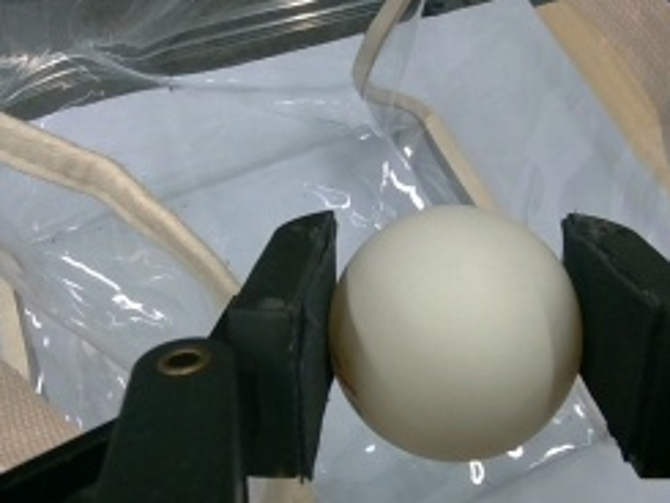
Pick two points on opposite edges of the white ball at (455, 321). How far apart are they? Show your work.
Actual size: about 3.9 cm
Opposite edges: (455, 206), (455, 460)
Size in pixels = 460 - 206 = 254 px
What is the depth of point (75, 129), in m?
0.33
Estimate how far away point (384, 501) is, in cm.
26.1
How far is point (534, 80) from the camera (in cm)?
37.8
